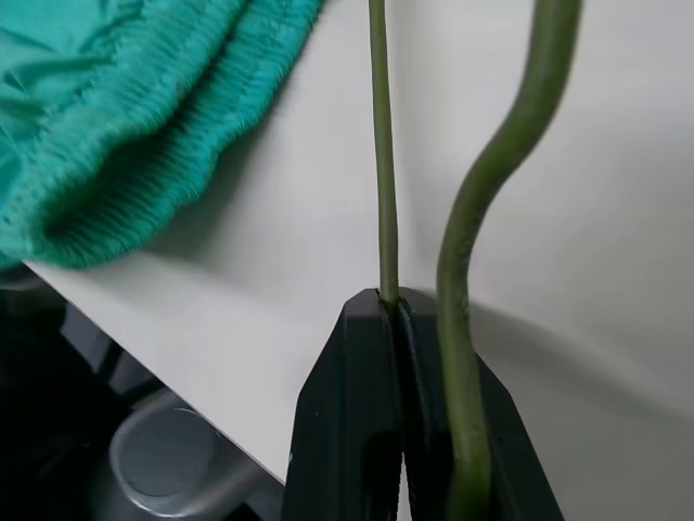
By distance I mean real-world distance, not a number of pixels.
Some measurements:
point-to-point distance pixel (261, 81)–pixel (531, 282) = 8.4 centimeters
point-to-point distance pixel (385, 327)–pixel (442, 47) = 6.6 centimeters
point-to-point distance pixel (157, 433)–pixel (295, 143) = 24.4 centimeters
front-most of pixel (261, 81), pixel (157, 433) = pixel (261, 81)
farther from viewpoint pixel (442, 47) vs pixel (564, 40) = pixel (442, 47)
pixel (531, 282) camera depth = 9.0 centimeters
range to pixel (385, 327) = 7.3 centimeters
